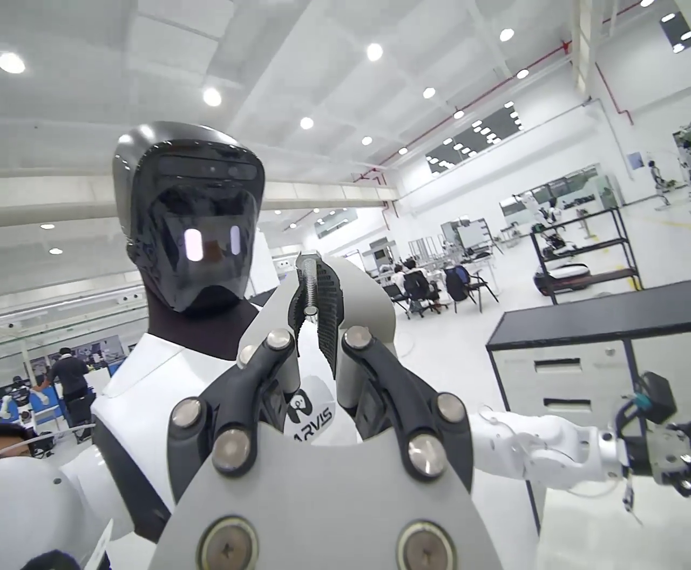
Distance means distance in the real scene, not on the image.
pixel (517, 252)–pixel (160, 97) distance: 6.46 metres
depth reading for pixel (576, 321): 0.74 metres
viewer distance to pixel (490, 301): 4.42 metres
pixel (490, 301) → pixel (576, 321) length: 4.22 metres
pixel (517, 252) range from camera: 5.06 metres
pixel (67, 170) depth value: 3.41 metres
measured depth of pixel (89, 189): 3.39 metres
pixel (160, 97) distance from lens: 3.06 metres
